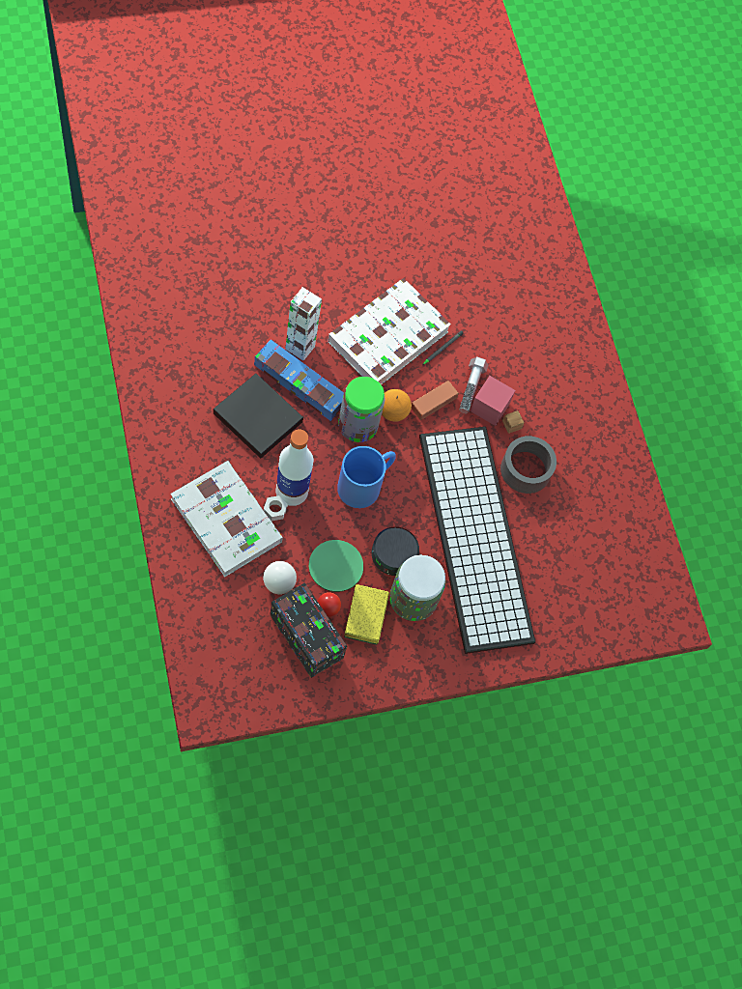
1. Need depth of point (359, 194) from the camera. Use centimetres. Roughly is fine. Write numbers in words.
Two hundred ninety-three centimetres
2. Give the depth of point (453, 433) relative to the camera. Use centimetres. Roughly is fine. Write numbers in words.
Two hundred seventy-two centimetres
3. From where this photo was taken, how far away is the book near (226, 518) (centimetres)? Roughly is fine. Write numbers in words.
Two hundred sixty centimetres
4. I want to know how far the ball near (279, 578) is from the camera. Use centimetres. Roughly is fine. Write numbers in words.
Two hundred fifty-three centimetres
